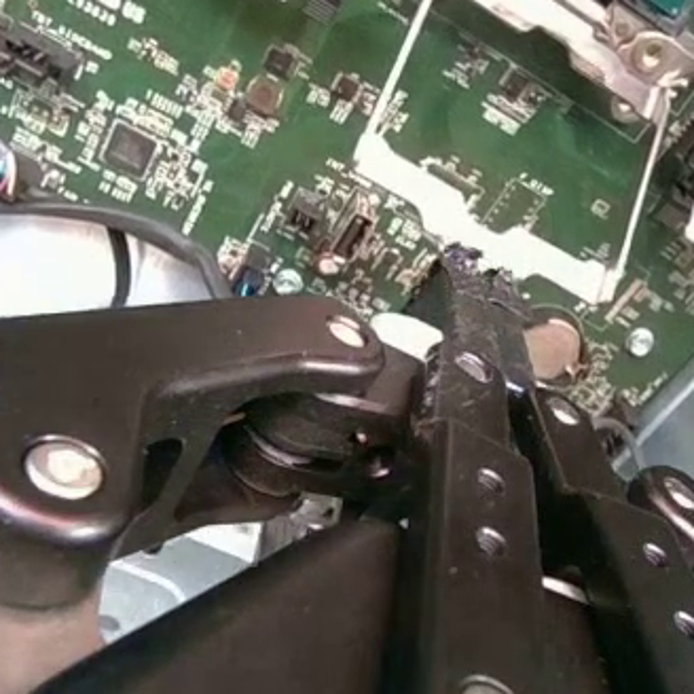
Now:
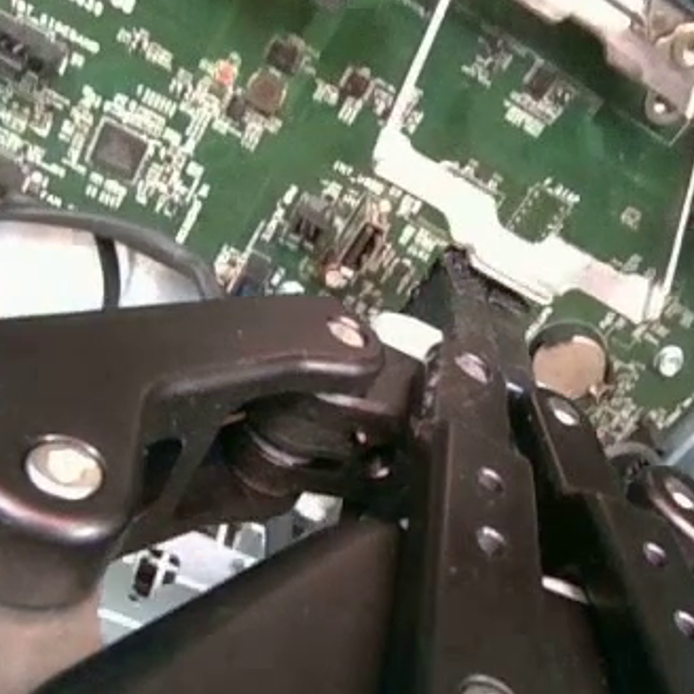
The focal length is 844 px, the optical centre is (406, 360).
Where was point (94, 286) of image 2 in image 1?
[106, 275]
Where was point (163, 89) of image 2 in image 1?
[171, 94]
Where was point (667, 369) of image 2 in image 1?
[638, 350]
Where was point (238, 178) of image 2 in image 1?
[239, 174]
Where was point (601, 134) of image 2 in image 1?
[572, 132]
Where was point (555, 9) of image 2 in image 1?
[523, 20]
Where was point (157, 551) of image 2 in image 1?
hidden
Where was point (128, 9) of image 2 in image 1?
[138, 20]
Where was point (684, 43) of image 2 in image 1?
[644, 49]
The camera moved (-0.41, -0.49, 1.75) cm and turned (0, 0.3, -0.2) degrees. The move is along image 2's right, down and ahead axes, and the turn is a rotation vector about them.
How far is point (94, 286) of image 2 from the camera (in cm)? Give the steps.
In image 1: (106, 275)
Lens distortion: small
Corrected for the turn = (106, 275) rotated by (0, -0.3, 0.2) degrees = (101, 274)
Parallax in y = 274 - 286 = -12 px
Pixels from centre = 274 - 360 = -86 px
Depth = (focal length × move down - pixels from centre × move ahead) / parallax = (844 × (-0.49) - (-86) × 1.75) / (-12) = (-413.56 - (-150.5)) / (-12) = -263.06 / (-12) = 21.9 cm
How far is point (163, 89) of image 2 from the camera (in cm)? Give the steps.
In image 1: (171, 94)
Lens distortion: small
Corrected for the turn = (171, 94) rotated by (0, -0.3, 0.2) degrees = (167, 93)
Parallax in x = 167 - 163 = 4 px, too small to triangulate
Depth ≈ 18.5 cm
